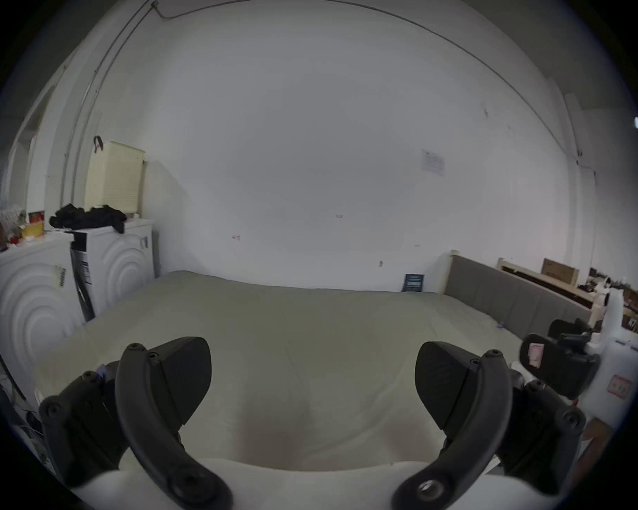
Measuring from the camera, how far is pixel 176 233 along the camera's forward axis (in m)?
1.122

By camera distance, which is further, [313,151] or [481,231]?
[481,231]

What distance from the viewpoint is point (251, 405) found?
0.373 metres

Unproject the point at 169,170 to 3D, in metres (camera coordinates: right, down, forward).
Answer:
(-1.036, -0.583, 1.024)

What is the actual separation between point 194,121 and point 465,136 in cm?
212.2

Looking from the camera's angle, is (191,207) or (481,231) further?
(481,231)

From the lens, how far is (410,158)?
1.187 m

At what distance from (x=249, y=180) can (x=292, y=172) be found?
27.1 cm

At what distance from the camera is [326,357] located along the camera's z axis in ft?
1.964

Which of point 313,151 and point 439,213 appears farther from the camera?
point 439,213

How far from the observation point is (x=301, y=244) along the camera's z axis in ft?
4.036

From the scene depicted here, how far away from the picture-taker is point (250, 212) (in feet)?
3.797

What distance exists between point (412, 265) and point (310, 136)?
113.3cm

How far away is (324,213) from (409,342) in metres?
0.864

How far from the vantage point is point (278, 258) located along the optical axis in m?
1.232

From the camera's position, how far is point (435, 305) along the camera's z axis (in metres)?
1.083

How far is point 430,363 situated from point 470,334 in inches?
40.11

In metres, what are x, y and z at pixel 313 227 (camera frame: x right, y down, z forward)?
(-0.031, -0.171, 1.218)

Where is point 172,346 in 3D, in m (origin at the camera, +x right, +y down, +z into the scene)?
(-0.064, 0.041, 0.065)

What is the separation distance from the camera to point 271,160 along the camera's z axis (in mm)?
1106

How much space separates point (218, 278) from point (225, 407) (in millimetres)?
897
